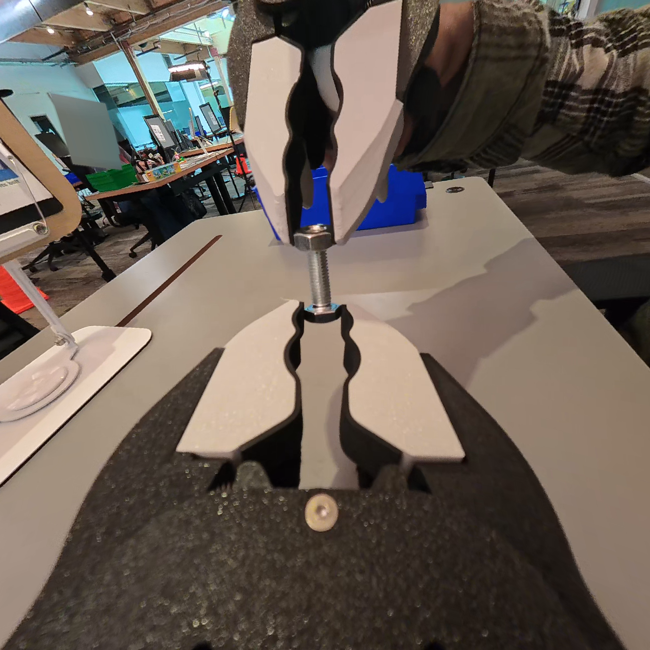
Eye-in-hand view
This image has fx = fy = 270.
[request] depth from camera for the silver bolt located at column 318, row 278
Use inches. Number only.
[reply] 5.0
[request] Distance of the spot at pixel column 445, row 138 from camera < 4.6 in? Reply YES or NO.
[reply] NO
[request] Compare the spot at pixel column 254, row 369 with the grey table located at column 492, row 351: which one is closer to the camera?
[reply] spot at pixel column 254, row 369
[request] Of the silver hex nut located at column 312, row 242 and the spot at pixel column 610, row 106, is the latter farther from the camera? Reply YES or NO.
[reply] YES
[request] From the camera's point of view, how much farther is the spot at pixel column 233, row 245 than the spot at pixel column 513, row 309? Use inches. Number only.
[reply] 12.0
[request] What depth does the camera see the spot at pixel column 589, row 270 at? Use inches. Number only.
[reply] 14.5
